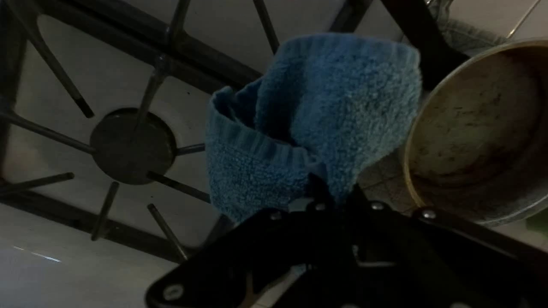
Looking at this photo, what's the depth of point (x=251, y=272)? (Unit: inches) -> Approx. 4.1 inches.
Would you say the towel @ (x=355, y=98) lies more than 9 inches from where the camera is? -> No.
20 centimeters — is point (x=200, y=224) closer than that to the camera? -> No.
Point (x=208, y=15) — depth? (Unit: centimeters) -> Approx. 26.9 centimeters.
